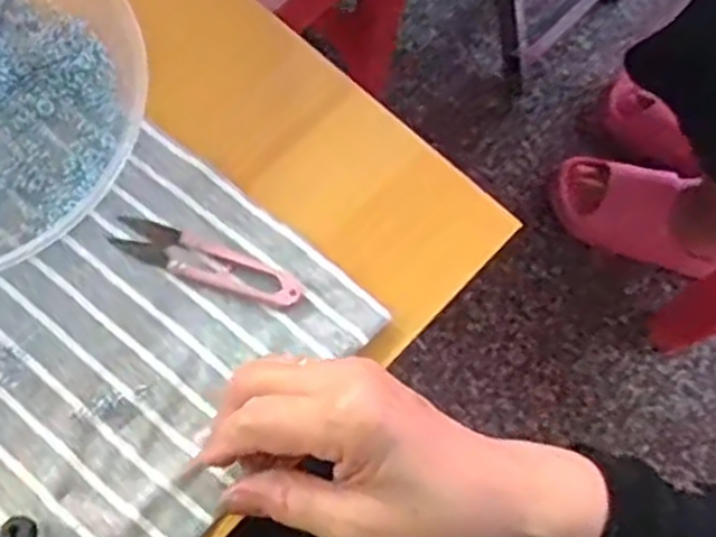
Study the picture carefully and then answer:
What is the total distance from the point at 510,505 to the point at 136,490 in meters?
0.166

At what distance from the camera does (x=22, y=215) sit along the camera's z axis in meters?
0.403

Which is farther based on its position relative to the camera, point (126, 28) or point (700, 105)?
point (700, 105)

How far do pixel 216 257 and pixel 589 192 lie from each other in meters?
0.773

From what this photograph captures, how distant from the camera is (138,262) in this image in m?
0.422

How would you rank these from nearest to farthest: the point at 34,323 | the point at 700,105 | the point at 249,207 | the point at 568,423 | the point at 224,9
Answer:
the point at 34,323 < the point at 249,207 < the point at 224,9 < the point at 700,105 < the point at 568,423

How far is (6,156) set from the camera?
0.417 meters

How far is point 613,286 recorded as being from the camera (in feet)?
3.640

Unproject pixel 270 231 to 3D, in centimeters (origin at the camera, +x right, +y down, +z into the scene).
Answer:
(-4.8, -2.0, 44.0)

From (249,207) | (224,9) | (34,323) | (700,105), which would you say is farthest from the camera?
(700,105)

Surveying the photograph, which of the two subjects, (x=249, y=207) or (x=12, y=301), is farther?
(x=249, y=207)

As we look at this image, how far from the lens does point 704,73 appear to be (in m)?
0.794

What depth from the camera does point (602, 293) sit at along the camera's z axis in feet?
3.616

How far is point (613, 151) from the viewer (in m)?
1.195

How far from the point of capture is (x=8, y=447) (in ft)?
1.237

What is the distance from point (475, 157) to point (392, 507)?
33.61 inches

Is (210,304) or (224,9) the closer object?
(210,304)

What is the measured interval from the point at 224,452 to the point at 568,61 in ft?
3.279

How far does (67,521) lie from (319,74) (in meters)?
0.289

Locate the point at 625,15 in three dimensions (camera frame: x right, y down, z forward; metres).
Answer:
(0.367, -0.364, 1.258)

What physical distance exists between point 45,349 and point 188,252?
0.089 m

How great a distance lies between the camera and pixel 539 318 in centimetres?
107.3

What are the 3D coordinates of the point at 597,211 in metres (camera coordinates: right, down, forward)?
(0.287, -0.075, 1.114)
